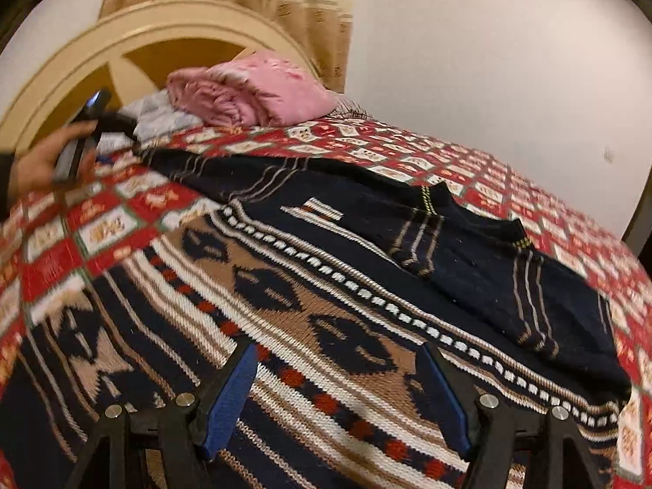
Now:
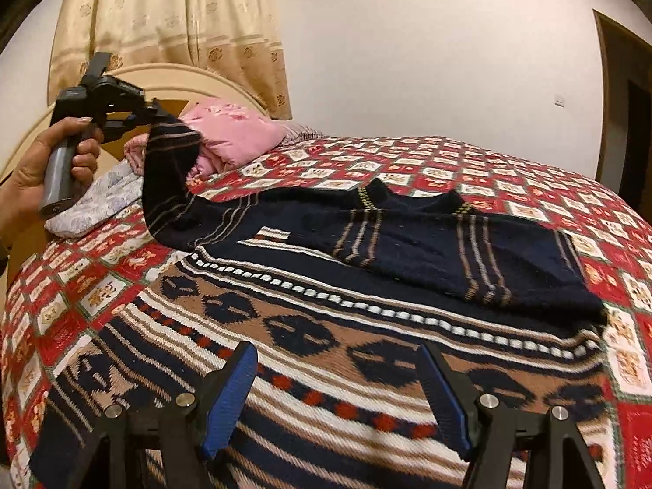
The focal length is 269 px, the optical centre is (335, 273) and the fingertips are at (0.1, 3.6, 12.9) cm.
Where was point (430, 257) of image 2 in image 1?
[484, 283]
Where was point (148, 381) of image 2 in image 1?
[148, 366]
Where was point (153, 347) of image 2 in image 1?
[160, 320]
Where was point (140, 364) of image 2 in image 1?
[140, 338]
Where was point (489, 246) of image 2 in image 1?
[539, 288]
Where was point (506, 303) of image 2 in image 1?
[554, 357]
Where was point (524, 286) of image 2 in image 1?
[568, 343]
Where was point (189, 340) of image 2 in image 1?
[209, 321]
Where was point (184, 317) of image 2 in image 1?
[205, 288]
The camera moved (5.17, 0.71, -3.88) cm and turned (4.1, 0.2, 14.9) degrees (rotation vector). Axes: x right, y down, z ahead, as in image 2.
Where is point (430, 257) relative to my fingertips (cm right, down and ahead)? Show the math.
Match in image 1: (484, 283)
Lens distortion: too large to triangulate
Depth by eye ≈ 28.6 cm
Right of the camera ≈ 10.6 cm
Down from the camera ≈ -1.7 cm
From the fingertips = (right, down, depth) − fingertips = (10.6, -1.7, 28.6) − (0.1, 3.6, 12.9) = (10.5, -5.3, 15.7) cm
If I closed now, would that point be between the fingertips? no
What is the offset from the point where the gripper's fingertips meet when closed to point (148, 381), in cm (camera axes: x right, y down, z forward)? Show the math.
Match in image 1: (148, 366)
Lens distortion: noticeable, but triangulation still works here
Corrected for the turn = (148, 366) rotated by (-4.1, -0.2, -14.9) degrees = (174, 436)
Disparity in y = 436 − 381 = 55 px
Pixels from centre = 436 − 273 = 163 px
Depth = (focal length × move down − pixels from centre × move ahead) / disparity = (269 × 0.71 − 163 × (-3.88)) / 55 = (190.99 − (-632.44)) / 55 = 823.43 / 55 = 15.0 cm
Right of the camera ≈ -13.7 cm
Down from the camera ≈ 8.0 cm
From the fingertips = (right, down, depth) − fingertips = (-13.7, 8.0, 15.0) − (0.1, 3.6, 12.9) = (-13.8, 4.4, 2.1) cm
If I closed now, would that point be between the fingertips? no
